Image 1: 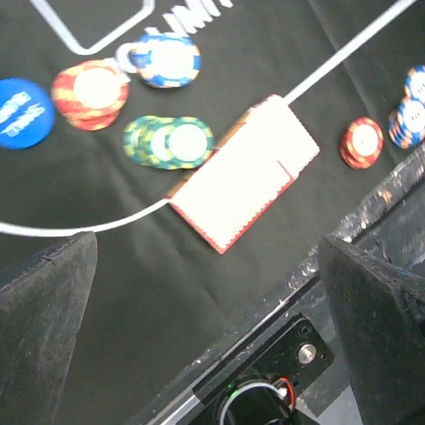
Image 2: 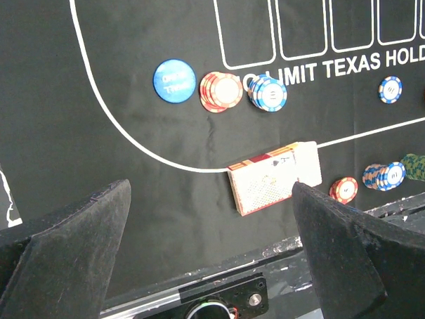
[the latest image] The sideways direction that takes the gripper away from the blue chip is left.
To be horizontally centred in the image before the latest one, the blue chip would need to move right.
